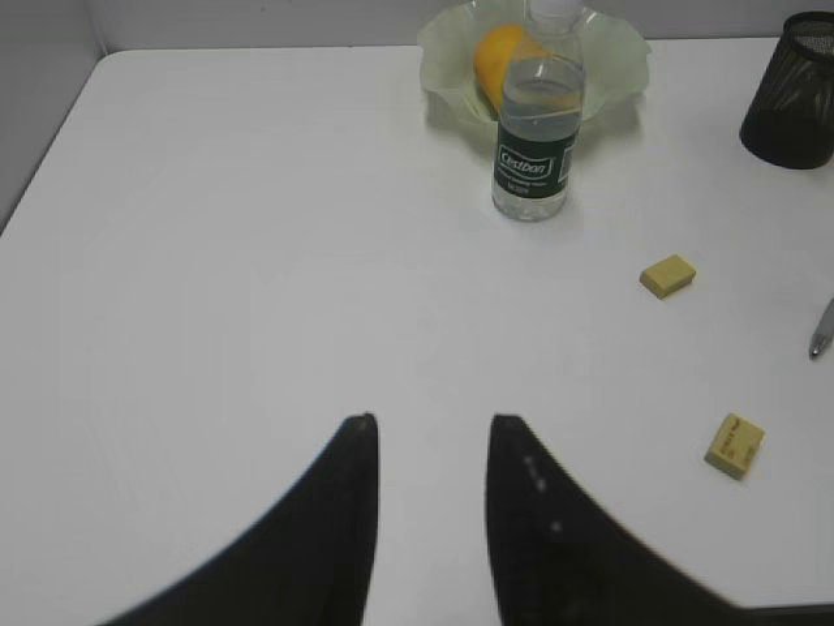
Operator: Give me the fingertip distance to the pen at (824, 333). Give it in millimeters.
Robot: 396 millimeters.
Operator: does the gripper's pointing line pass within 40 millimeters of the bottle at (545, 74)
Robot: No.
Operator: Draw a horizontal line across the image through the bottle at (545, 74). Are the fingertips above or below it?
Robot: Below.
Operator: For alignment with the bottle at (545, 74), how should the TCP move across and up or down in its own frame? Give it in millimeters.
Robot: Right by 80 millimeters, then up by 53 millimeters.
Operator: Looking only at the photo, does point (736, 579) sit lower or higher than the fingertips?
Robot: Lower.
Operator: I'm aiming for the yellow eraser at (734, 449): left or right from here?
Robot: Right.
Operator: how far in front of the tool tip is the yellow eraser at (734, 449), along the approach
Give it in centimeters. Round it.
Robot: 21 centimeters.
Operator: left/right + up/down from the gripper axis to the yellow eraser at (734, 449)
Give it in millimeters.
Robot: Right by 175 millimeters, then down by 142 millimeters.
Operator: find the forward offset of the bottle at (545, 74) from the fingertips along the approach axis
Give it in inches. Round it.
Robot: 14 inches.
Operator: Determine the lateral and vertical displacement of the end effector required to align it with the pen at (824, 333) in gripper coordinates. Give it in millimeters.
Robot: Right by 259 millimeters, then down by 103 millimeters.
